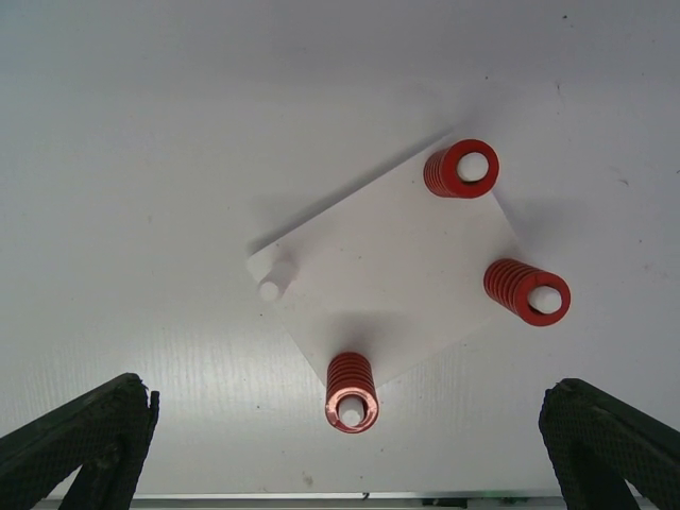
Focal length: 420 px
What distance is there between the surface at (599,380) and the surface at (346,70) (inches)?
10.9 in
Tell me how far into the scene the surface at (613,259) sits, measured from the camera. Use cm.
28.2 cm
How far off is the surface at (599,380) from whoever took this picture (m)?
0.294 m
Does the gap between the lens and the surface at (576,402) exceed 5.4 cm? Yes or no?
Yes
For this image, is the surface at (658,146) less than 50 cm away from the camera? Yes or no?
Yes
